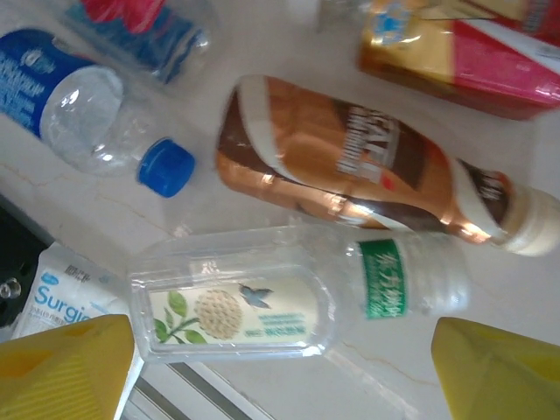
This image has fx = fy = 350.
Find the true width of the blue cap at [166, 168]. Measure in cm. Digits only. 2.8
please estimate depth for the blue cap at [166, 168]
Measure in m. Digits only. 0.185
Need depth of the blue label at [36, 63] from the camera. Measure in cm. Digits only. 17.3
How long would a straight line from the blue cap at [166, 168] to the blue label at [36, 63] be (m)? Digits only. 0.083
